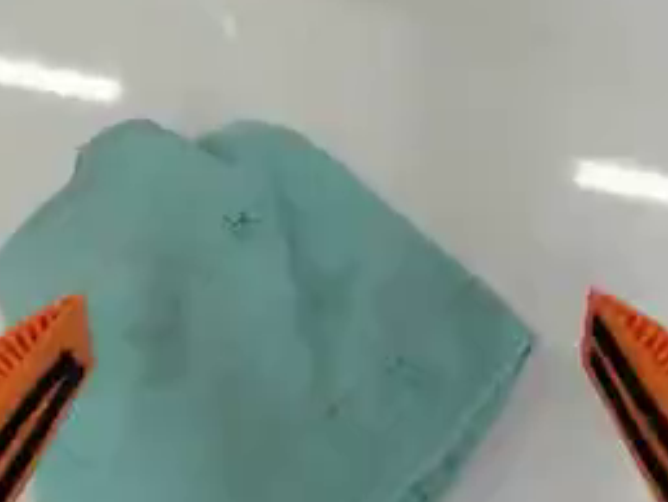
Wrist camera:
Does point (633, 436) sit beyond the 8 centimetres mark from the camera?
yep
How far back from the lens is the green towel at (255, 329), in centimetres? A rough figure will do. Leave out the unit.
26
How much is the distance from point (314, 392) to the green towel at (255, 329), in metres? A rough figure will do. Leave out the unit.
0.04
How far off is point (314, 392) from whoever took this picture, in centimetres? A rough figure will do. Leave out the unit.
27
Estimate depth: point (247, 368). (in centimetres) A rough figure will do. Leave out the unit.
27
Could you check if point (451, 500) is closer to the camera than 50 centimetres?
yep
